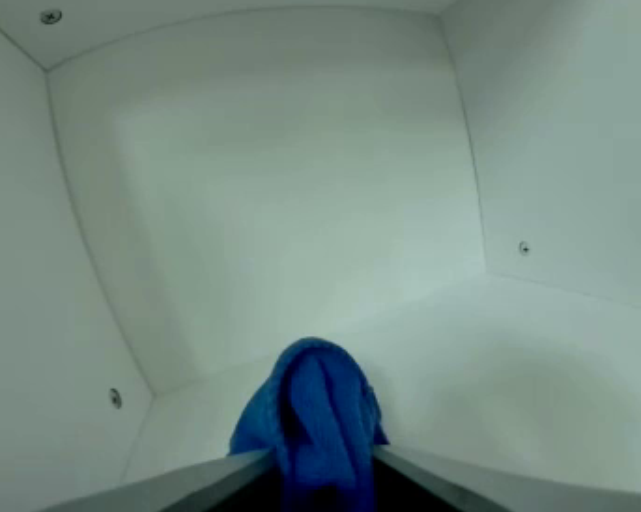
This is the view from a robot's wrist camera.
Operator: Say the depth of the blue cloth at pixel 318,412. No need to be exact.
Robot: Maybe 8 cm.
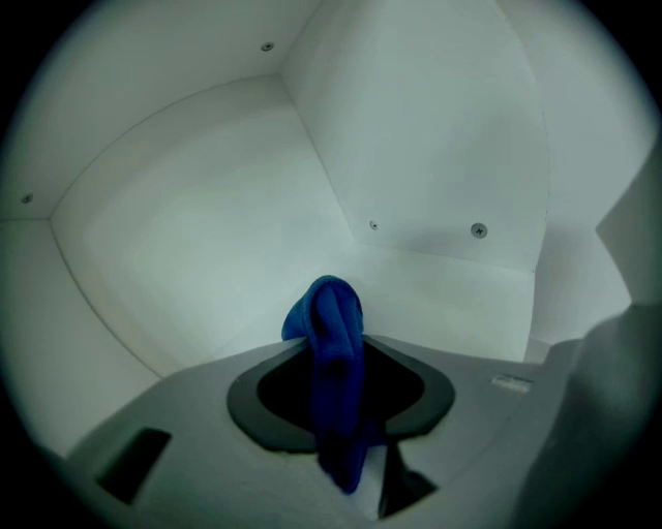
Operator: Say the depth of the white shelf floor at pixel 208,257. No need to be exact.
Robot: Maybe 16 cm.
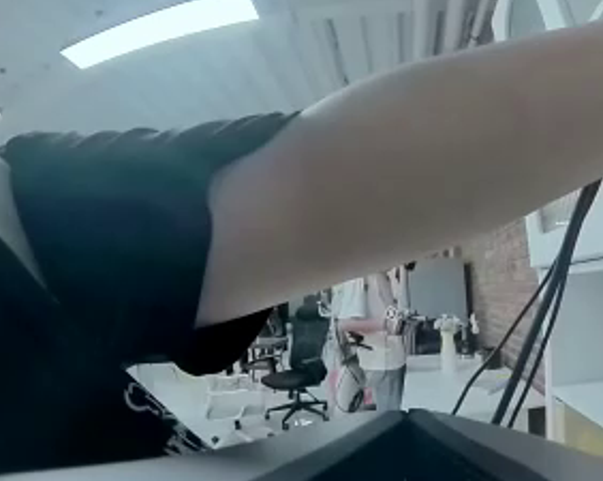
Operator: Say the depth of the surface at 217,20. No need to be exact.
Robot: Maybe 149 cm.
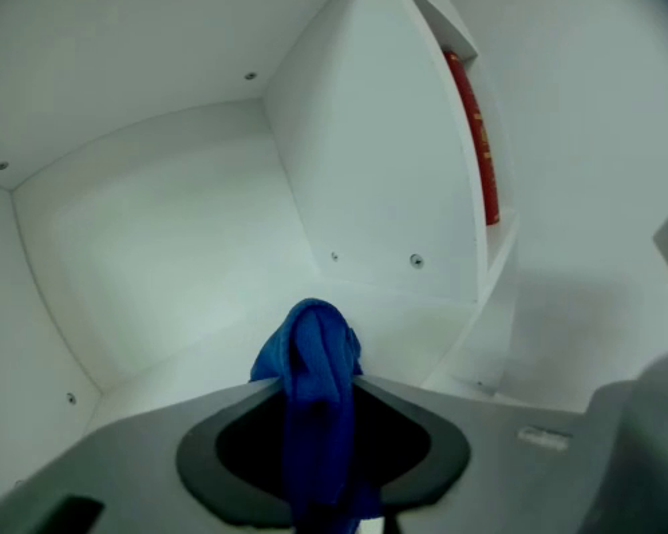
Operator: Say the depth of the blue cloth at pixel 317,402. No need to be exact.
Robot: Maybe 9 cm.
